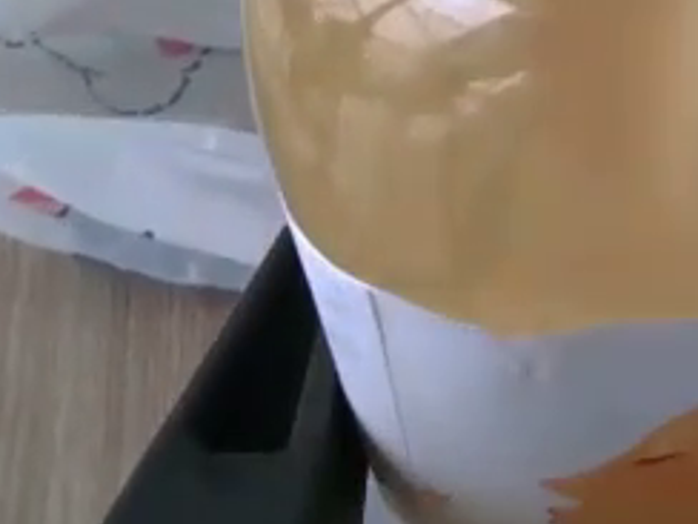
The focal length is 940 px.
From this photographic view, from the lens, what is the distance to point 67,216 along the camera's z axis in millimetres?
282

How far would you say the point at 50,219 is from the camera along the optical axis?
0.933ft

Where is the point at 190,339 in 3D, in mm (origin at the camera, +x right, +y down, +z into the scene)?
(-44, 22, 285)

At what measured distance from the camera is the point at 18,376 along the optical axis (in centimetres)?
27.0

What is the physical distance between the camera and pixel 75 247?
292mm

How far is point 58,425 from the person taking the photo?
0.263 m

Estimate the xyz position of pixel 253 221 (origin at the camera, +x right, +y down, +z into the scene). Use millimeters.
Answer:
(-22, -10, 242)

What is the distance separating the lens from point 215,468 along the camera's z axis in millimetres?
86

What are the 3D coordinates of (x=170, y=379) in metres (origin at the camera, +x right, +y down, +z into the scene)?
(-0.047, 0.032, 0.276)

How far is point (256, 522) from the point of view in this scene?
0.259 feet

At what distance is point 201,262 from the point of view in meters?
0.280

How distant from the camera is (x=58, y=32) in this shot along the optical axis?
0.344m
